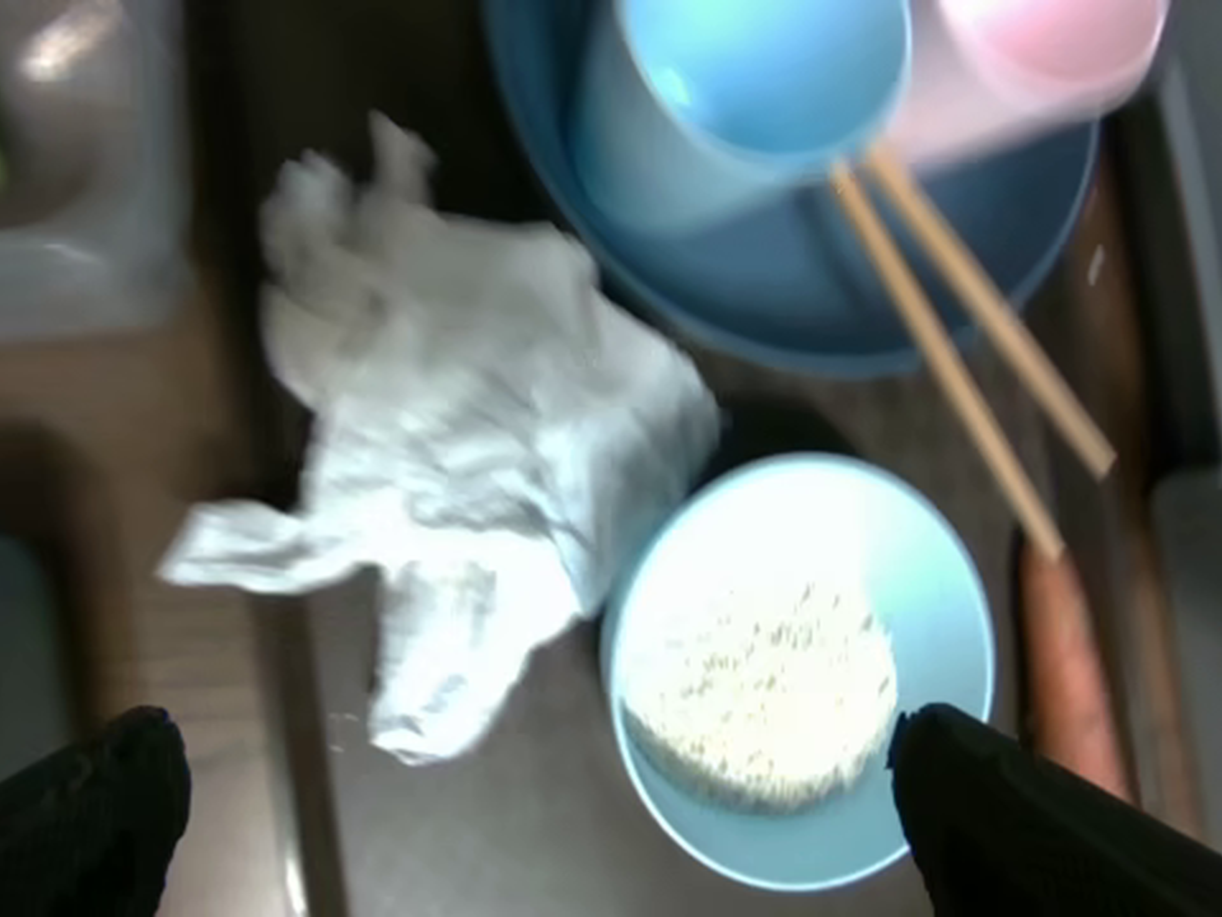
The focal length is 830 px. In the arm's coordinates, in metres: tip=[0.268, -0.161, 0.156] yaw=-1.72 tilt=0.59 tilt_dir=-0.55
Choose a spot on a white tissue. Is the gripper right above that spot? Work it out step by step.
White tissue: pixel (515, 416)
Spot straight below the gripper: (401, 617)
Offset right in the picture ~ 0.029 m
Offset up in the picture ~ 0.057 m
Picture right, in the arm's axes = (cos(yaw), sin(yaw)) = (cos(-1.72), sin(-1.72)) = (-0.149, -0.989)
Picture up, in the arm's axes = (-sin(yaw), cos(yaw)) = (0.989, -0.149)
Move = offset right * picture right + offset up * picture up = 0.029 * (-0.149, -0.989) + 0.057 * (0.989, -0.149) = (0.052, -0.037) m
Target = tip + move = (0.268, -0.161) + (0.052, -0.037) = (0.320, -0.198) m
Length of the move = sqrt(0.052**2 + (-0.037)**2) = 0.064 m
Lined up (within 0.02 m)? 0.064 >= 0.02, so no
